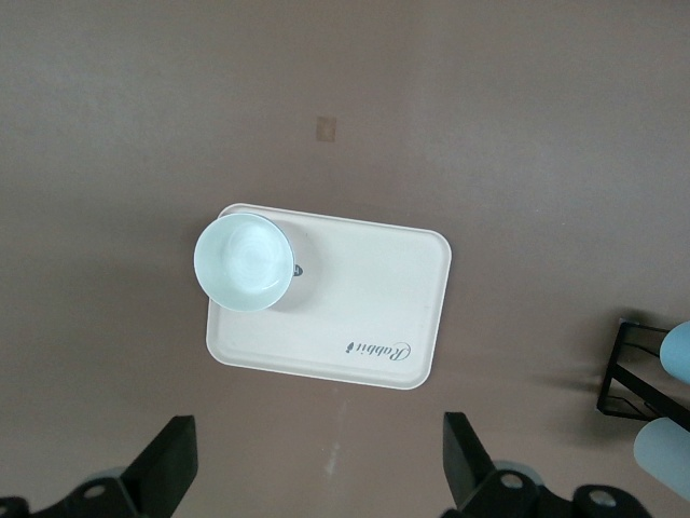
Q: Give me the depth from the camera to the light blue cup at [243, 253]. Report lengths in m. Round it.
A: 0.53 m
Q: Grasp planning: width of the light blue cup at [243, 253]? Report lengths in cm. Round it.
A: 12 cm
